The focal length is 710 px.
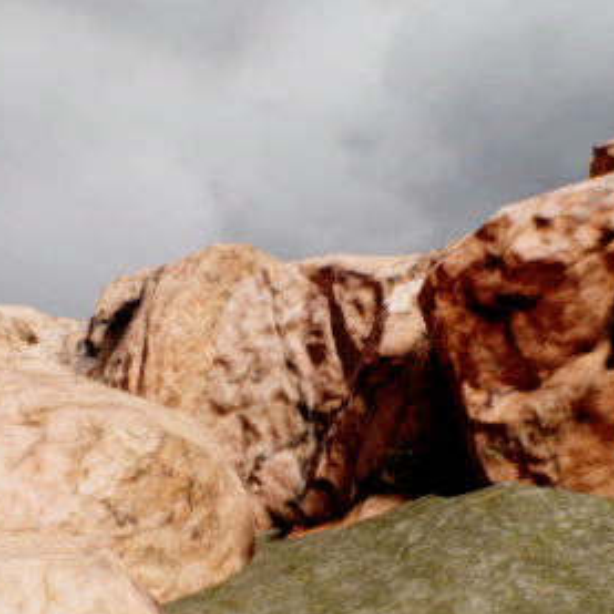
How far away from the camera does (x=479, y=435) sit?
26.8m

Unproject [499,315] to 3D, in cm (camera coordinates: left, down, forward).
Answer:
(-747, 58, 2892)

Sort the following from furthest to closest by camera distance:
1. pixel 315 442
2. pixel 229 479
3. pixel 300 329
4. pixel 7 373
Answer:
pixel 300 329 > pixel 315 442 > pixel 7 373 > pixel 229 479

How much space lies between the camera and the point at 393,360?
37104 mm

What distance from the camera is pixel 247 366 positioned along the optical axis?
62.8m

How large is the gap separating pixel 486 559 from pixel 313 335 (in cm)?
3916

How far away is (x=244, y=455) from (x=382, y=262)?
19171 millimetres

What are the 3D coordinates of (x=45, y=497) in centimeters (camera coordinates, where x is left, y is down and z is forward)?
(956, 694, 2441)

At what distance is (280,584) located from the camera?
75.3 feet

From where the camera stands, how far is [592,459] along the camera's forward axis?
23.0m

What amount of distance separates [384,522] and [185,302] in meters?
45.7

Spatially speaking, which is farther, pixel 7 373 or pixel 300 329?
pixel 300 329

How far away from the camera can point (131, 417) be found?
28.0 meters

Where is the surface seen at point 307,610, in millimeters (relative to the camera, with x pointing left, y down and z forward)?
(-11, 9066, 19945)

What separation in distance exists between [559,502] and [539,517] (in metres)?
1.03

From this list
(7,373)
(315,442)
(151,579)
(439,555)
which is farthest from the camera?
(315,442)

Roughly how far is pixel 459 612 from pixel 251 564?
40.5 ft

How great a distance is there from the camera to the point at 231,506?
28.7m

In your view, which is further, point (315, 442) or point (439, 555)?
point (315, 442)

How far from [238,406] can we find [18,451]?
3588 cm

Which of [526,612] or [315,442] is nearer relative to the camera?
[526,612]

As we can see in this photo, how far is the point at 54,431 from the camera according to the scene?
26.4 m

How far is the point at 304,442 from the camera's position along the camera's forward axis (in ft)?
181
